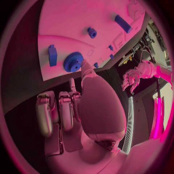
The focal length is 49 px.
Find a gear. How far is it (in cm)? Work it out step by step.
Location: (73, 61)
Opposite edges: (65, 70), (81, 54)
Apparent span = √((81 − 65)² + (70 − 54)²) = 23 px
Actual span ≈ 5.9 cm
Depth = focal length × actual span ÷ apparent span = 49 × 5.9 ÷ 23 = 12.6 cm
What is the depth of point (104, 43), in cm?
13.7
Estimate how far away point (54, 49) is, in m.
0.064
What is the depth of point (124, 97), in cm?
152.3
